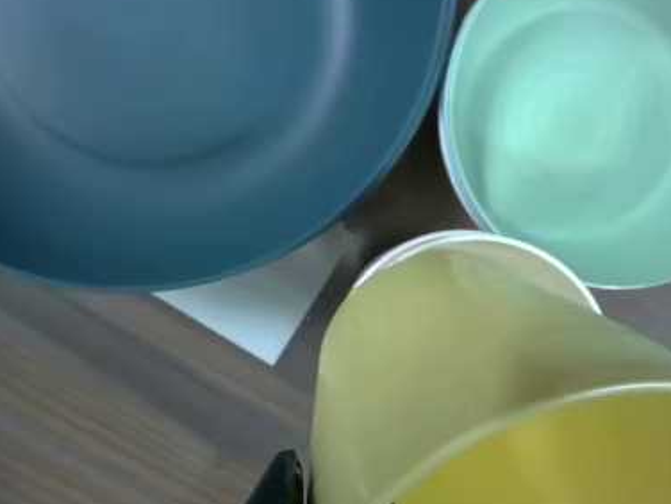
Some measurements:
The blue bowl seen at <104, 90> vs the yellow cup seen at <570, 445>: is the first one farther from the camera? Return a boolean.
true
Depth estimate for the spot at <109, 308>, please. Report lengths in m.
0.261 meters
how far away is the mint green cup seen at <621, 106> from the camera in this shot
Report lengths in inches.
9.2 inches
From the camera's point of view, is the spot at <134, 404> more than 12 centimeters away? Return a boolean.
true
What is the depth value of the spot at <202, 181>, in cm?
22.5 centimeters
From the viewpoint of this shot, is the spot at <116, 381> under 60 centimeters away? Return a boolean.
true
